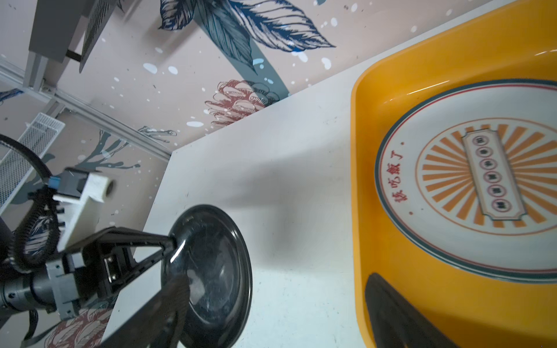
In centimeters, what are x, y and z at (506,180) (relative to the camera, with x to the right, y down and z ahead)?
(21.1, 0.8, 17.9)

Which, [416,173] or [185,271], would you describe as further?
[185,271]

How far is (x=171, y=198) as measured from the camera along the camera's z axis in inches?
26.24

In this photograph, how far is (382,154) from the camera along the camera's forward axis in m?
0.243

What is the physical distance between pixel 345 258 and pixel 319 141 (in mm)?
205

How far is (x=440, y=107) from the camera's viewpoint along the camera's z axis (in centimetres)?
23.1

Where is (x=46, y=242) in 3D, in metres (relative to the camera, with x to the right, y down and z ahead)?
(-0.266, 0.076, 0.224)

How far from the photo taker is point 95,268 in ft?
0.718

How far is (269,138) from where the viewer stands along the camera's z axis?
0.485 metres

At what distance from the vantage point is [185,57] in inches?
18.86

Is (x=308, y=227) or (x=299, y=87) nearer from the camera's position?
(x=308, y=227)

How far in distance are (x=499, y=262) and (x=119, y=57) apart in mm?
760

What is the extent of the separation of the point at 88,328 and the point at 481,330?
36.68 inches

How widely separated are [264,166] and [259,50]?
24.6 cm

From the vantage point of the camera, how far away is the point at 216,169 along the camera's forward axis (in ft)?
1.875

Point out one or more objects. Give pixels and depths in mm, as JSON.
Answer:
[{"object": "yellow plastic bin", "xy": [361, 180], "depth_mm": 247}]

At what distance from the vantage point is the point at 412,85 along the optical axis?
30.0 cm

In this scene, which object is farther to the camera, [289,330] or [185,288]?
[289,330]
